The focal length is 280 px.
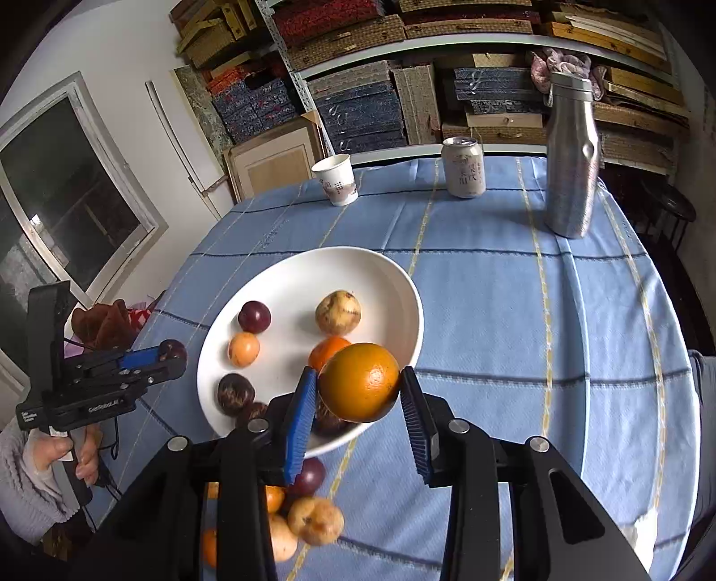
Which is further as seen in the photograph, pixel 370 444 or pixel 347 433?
pixel 370 444

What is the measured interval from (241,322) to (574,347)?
35.2cm

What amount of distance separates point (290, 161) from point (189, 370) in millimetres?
1223

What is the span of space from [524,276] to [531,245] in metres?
0.06

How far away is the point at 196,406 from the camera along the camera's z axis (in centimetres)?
29.1

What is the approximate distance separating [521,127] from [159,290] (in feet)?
6.14

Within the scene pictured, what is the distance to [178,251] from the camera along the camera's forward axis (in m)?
1.23

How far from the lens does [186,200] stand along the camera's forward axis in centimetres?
122.9

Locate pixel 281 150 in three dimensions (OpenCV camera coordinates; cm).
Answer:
(-40.3, -79.1, 121.2)

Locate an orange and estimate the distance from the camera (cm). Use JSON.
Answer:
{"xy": [360, 382], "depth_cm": 10.9}

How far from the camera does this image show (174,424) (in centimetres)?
28.1

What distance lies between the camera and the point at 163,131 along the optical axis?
96.9 cm

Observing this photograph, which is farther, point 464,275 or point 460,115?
point 460,115

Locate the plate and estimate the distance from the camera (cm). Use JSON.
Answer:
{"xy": [286, 285], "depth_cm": 35.4}

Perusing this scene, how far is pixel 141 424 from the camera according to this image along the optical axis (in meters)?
0.29

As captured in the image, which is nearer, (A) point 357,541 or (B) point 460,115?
(A) point 357,541

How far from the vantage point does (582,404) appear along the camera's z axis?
157 mm

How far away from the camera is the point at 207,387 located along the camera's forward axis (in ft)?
0.86

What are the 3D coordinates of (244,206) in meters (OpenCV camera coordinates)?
(-0.308, -0.262, 0.658)
